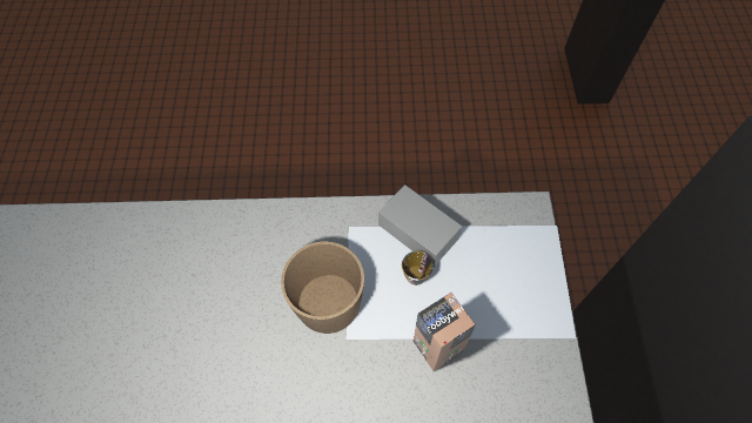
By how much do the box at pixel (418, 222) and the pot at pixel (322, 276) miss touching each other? 10.4 centimeters.
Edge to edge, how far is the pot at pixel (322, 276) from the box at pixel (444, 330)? 9.0 centimeters.
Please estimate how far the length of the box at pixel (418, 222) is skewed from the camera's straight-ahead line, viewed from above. 48 degrees.
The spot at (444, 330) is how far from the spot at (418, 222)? 23.2 centimeters.
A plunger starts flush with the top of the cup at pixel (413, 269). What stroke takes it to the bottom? 4.1 centimeters.
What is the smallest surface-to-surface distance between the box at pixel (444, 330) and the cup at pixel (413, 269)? 6.5 centimeters.
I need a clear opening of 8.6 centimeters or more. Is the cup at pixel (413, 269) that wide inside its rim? No.
